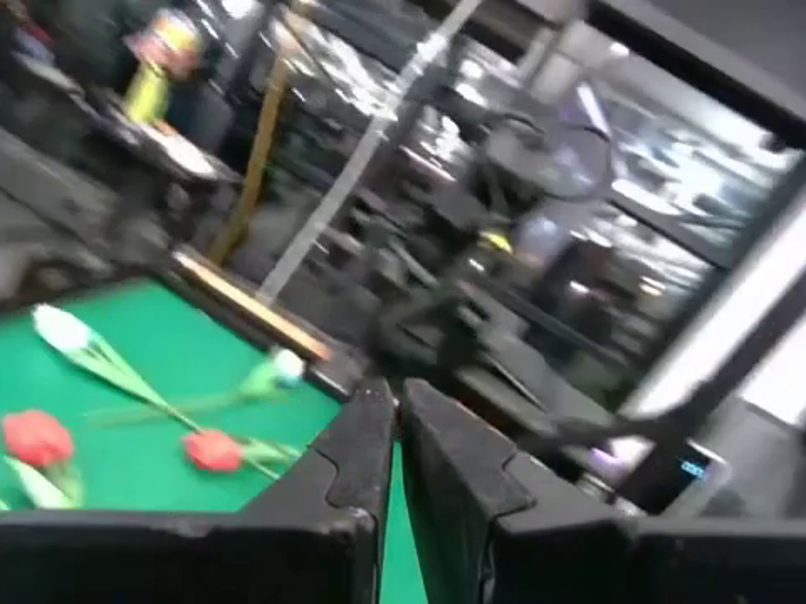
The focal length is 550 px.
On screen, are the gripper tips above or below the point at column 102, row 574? In the image, the gripper tips are above the point at column 102, row 574.
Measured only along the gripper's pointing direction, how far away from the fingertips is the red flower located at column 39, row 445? That'd be 23.8 centimeters.
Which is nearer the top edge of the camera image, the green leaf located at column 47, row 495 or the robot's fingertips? The robot's fingertips are closer to the top edge than the green leaf located at column 47, row 495.
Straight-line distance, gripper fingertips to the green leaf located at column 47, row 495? 33.9 centimeters.
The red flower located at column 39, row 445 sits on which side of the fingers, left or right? The red flower located at column 39, row 445? left.
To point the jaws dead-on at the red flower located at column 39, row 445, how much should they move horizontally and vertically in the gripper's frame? Shift 22.6 centimeters to the left and 17.4 centimeters down.
